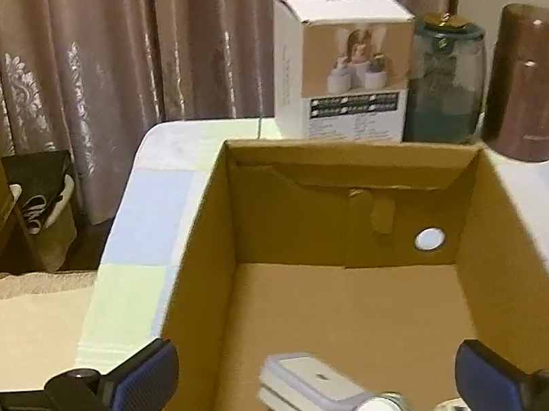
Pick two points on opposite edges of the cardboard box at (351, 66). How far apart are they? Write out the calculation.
True span ≈ 16.0 cm
Opposite edges: (275, 64), (408, 69)
Apparent span = √((408 - 275)² + (69 - 64)²) = 133 px
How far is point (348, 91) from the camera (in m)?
0.56
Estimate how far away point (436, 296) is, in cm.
44.4
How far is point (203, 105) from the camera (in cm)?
148.0
